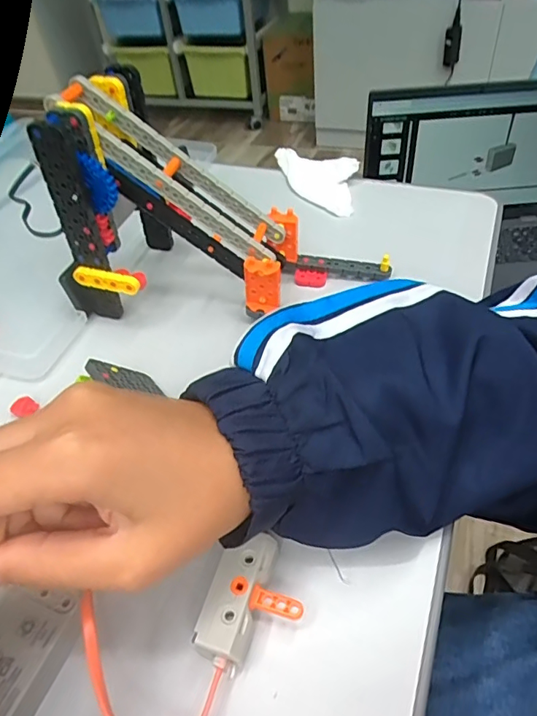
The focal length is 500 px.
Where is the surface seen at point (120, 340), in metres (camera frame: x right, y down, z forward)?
(-0.112, -0.014, 0.376)

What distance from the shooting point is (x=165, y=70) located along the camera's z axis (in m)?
2.079

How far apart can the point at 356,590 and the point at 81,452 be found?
155 millimetres

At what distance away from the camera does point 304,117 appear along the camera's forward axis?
82.74 inches

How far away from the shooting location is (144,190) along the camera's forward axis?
1.120ft

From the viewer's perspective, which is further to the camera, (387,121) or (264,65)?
(264,65)

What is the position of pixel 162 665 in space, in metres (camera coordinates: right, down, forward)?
(-0.049, 0.141, 0.227)

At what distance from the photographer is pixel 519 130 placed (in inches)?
32.11

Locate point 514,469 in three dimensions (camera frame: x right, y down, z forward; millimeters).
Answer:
(117, 53, 235)

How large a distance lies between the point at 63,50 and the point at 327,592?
2632mm

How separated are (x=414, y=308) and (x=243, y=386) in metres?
0.106

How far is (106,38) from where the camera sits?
214.9 centimetres

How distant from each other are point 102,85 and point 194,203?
3.83 inches

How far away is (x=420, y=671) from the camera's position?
0.217 m

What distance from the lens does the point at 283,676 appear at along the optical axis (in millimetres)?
218

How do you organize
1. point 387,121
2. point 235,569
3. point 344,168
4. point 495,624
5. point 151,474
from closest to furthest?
point 151,474 < point 235,569 < point 495,624 < point 344,168 < point 387,121

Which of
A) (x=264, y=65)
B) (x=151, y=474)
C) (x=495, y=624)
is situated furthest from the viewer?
(x=264, y=65)

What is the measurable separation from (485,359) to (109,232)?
0.850ft

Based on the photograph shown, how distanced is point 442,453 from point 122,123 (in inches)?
11.57

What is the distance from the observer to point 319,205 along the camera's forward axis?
48.0 cm

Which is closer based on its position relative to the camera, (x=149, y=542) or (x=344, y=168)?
(x=149, y=542)

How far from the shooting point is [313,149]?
1942 millimetres

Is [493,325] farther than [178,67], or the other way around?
[178,67]
